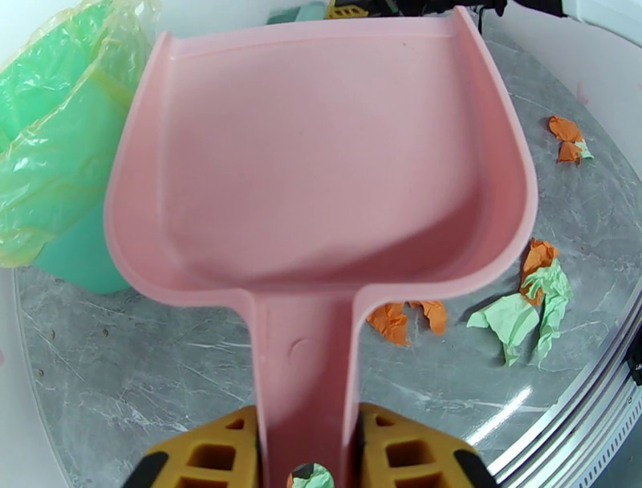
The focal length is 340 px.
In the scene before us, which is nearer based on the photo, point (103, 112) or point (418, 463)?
point (418, 463)

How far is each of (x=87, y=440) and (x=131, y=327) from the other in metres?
0.171

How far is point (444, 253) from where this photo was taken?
10.7 cm

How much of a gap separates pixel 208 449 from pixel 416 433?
0.051 m

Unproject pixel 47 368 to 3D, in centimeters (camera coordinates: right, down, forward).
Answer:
(-36.8, 16.2, 32.6)

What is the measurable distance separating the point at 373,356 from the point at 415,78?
276 millimetres

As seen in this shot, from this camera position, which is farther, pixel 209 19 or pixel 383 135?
pixel 209 19

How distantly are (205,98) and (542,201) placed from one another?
17.71 inches

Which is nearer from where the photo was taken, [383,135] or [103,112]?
[383,135]

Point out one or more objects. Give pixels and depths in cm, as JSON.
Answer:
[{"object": "table", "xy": [160, 377], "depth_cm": 32.6}, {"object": "paper scraps", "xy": [522, 310], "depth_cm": 32.2}, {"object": "green bin", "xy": [57, 160], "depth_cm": 15.0}, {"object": "pink dustpan", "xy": [321, 160], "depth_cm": 11.7}]

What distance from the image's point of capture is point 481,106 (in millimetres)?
104

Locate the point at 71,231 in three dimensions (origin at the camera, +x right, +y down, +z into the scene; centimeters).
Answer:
(-18.9, -1.5, 21.0)

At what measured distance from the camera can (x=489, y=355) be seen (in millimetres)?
320

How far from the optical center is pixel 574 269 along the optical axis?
1.141 ft

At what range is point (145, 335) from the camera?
34.4 centimetres

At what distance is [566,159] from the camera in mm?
408

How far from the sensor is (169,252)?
115 mm

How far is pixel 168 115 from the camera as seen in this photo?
0.404 ft
